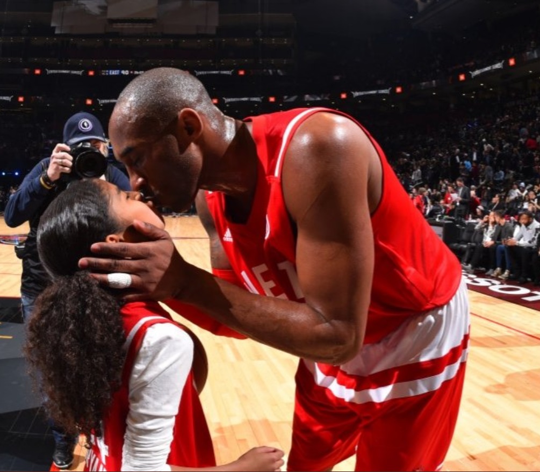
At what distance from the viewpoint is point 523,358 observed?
13.6ft

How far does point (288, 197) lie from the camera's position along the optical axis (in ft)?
3.39

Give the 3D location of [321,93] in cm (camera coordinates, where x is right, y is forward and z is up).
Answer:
(270, 2641, 745)

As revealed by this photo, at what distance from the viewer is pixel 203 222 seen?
156 centimetres

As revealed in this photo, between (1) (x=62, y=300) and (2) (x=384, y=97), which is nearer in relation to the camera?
(1) (x=62, y=300)

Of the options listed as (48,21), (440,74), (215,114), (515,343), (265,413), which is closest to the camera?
(215,114)

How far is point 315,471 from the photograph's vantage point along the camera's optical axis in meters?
1.53

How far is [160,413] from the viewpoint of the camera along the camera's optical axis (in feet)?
3.09

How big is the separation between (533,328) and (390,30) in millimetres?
25162

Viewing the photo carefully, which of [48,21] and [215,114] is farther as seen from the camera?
[48,21]

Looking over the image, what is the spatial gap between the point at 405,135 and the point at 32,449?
23.6 metres

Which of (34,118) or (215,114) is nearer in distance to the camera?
(215,114)

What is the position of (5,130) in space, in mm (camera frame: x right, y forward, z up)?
(-13311, 25422, 5330)

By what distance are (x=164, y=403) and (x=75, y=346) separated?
0.67 feet

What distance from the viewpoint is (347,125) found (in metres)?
1.01

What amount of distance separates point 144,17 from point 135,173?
77.8ft

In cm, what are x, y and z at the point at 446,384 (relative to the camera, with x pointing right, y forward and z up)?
(46, 132, -39)

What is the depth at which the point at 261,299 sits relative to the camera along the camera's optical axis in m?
1.01

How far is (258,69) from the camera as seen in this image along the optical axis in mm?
25531

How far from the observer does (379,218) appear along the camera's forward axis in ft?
3.62

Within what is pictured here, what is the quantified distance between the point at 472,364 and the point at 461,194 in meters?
7.63

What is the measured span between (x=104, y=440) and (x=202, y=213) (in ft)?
2.28

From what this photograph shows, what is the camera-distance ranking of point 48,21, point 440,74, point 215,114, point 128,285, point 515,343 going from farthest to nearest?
point 48,21 → point 440,74 → point 515,343 → point 215,114 → point 128,285
